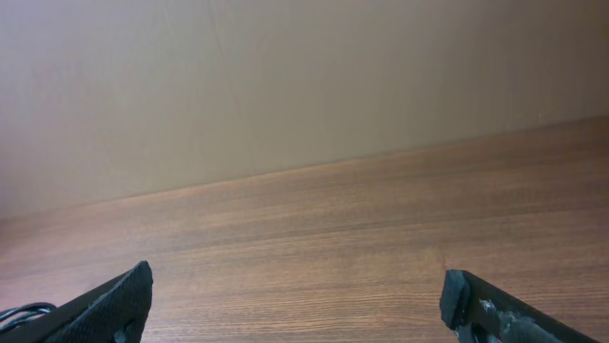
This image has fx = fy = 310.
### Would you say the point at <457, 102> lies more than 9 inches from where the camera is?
yes

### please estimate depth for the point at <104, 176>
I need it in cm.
71.8 centimetres.

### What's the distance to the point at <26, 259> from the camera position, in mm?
Estimated at 565 millimetres.

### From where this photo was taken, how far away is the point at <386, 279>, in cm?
I'd say 32.6 centimetres.

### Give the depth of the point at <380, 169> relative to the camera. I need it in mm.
Estimated at 556 millimetres.

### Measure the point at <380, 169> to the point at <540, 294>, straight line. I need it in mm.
roughly 315 millimetres

